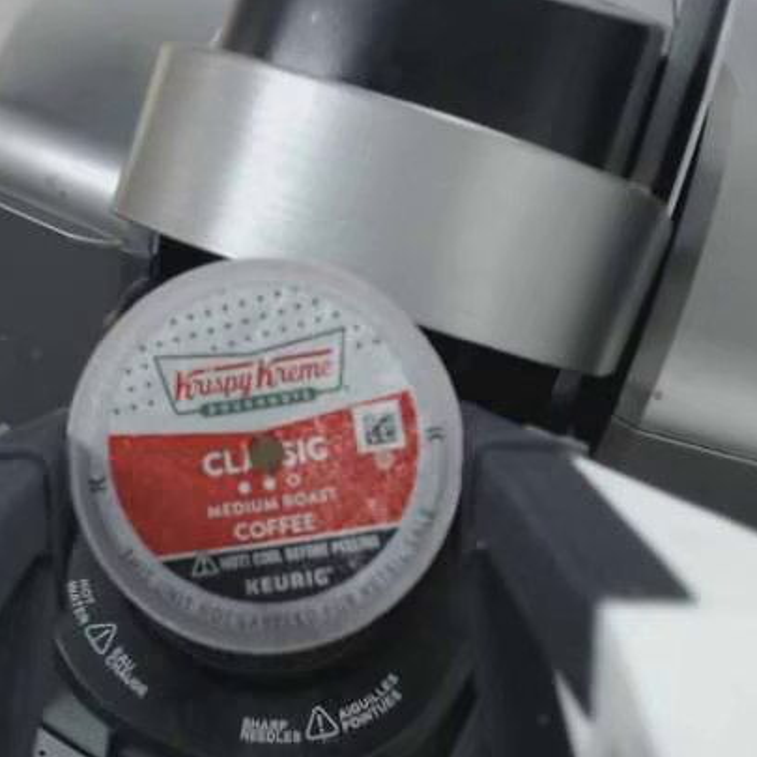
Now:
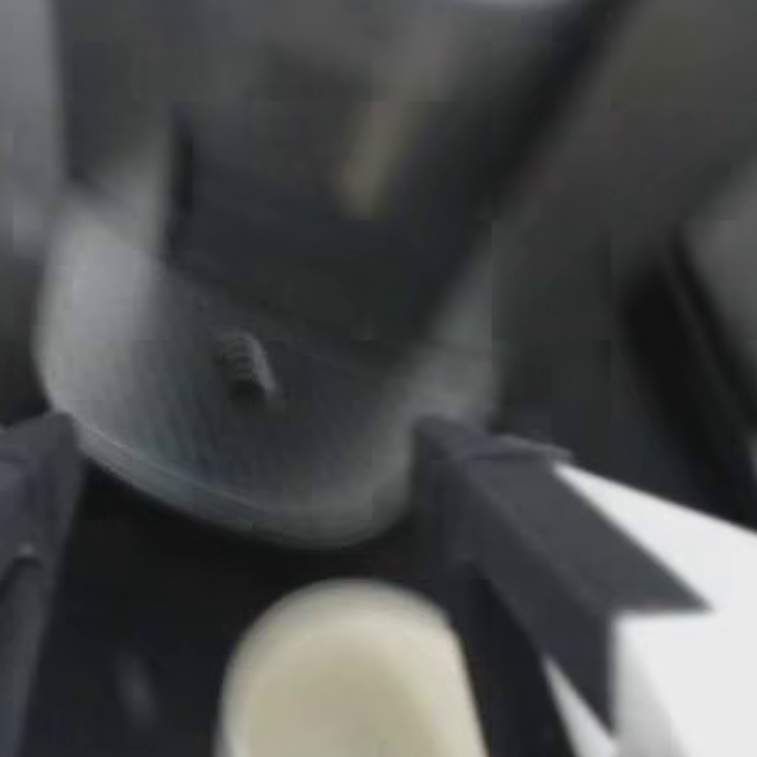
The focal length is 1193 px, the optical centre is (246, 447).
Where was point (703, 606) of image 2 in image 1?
on the gripper
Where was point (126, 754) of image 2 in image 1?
out of view
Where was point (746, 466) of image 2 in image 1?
out of view
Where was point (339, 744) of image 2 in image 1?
out of view
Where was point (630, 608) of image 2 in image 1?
on the gripper
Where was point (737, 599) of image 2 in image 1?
on the gripper
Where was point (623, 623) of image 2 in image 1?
on the gripper
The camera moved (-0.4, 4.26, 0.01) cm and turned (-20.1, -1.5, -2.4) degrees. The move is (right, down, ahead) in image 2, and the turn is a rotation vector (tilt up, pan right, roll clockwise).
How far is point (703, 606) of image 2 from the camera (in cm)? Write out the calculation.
Same point in image 1: it moves with the camera, so can't triangulate
Depth by eye ≈ 7.0 cm
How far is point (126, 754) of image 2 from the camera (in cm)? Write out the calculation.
Same point in image 1: out of view, so can't triangulate
Depth by eye ≈ 41.1 cm
